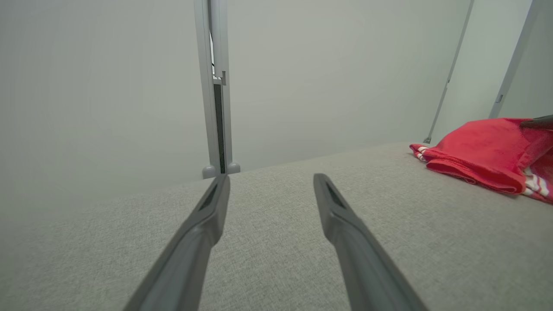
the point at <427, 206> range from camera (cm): 25.5
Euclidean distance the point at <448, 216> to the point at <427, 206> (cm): 2.3
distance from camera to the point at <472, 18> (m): 0.889
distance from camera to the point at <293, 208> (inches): 9.7
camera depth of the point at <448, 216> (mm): 237
